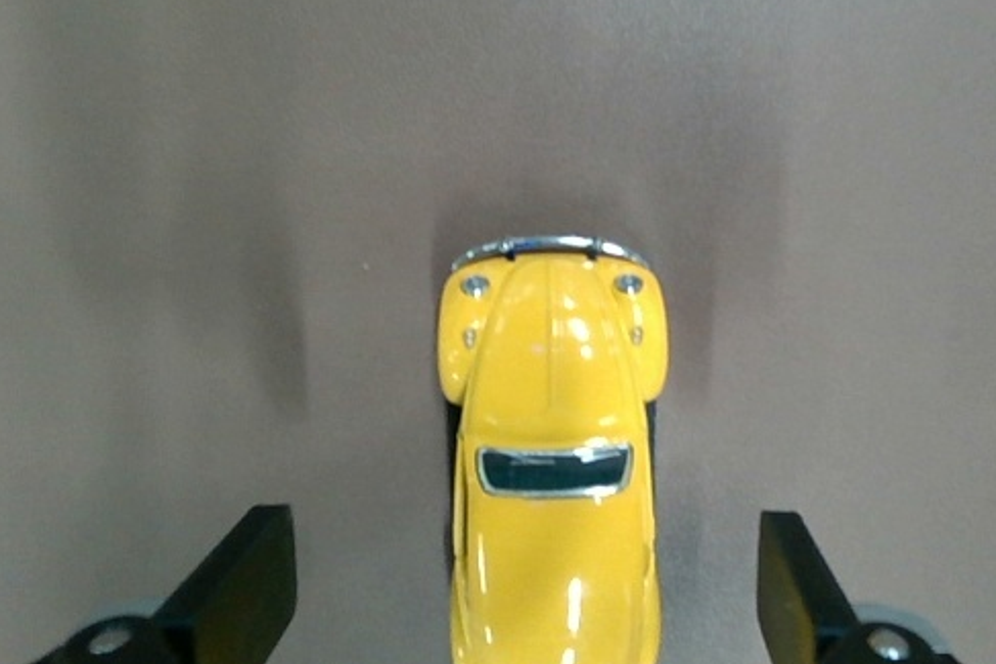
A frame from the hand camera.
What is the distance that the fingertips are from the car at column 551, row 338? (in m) 0.045 m.
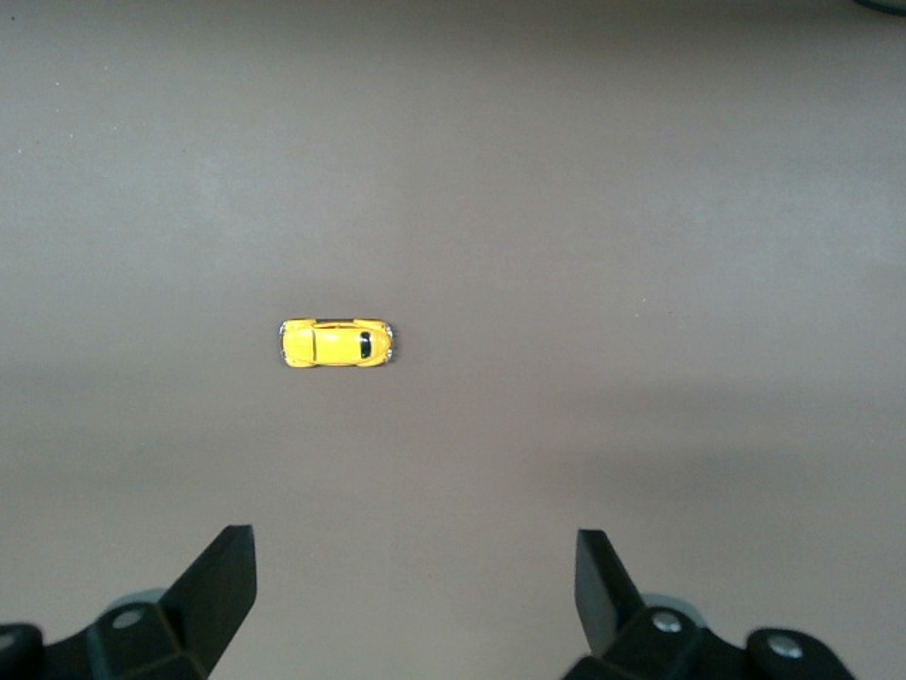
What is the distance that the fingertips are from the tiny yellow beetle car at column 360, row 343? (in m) 0.370 m.
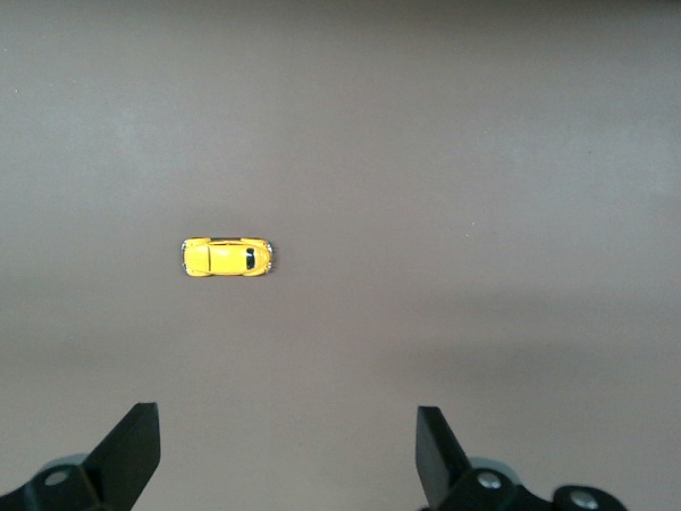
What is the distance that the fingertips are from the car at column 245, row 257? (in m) 0.372 m.
